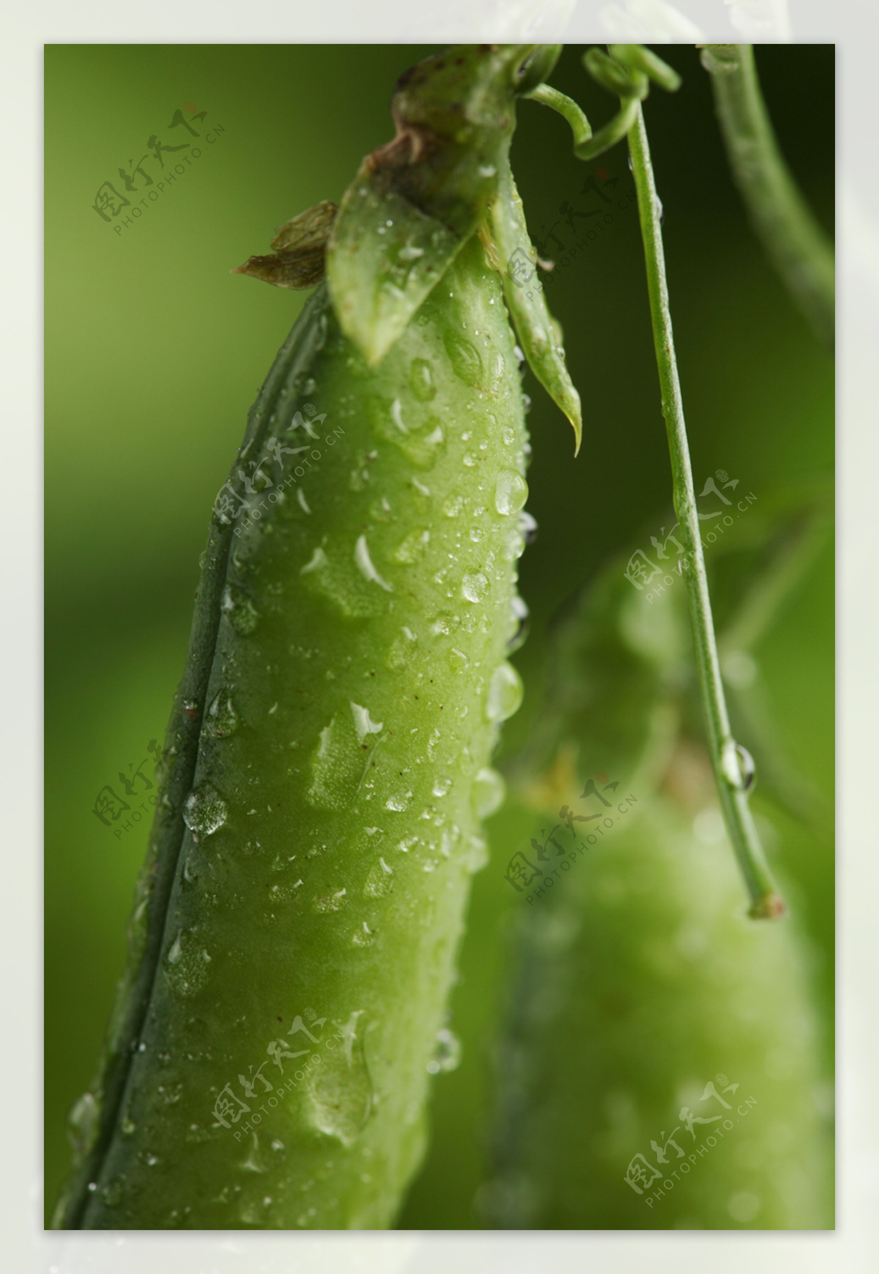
Guess how far the green leaf at x=427, y=185 is from the lens. Use a full sentence.
Looking through the camera, the green leaf at x=427, y=185 is about 0.07m away.
The green stem at x=693, y=549 length? Use a full sentence.
Tip to tip, the green stem at x=693, y=549 measures about 0.04m.
